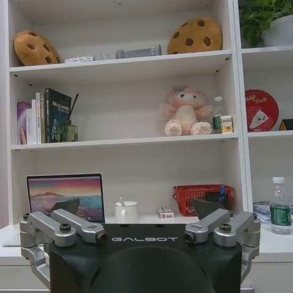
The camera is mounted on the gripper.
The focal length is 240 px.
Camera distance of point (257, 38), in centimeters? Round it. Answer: 116
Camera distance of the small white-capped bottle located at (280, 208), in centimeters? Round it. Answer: 78
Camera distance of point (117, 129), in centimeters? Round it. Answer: 124
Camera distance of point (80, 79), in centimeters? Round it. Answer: 117
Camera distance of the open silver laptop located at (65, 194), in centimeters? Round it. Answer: 90
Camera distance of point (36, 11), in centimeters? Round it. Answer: 114
